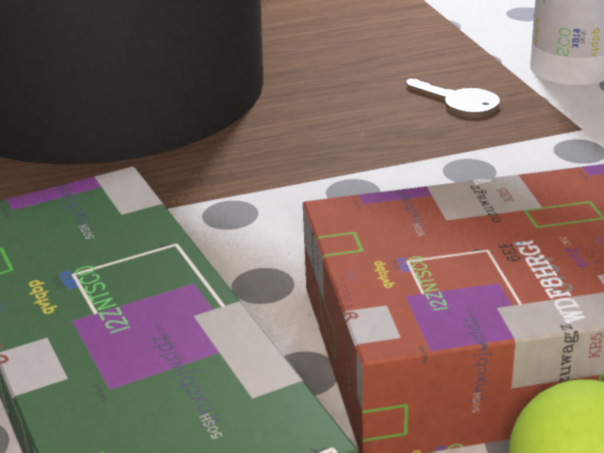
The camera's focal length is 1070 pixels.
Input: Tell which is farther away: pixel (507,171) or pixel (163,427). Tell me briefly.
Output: Pixel (507,171).
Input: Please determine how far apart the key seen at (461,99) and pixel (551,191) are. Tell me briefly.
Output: 0.158 m
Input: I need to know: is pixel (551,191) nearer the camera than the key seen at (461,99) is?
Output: yep
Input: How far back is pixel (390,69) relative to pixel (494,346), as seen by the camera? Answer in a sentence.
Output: I'd say 0.264 m.
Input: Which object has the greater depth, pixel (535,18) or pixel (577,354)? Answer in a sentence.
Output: It would be pixel (535,18).
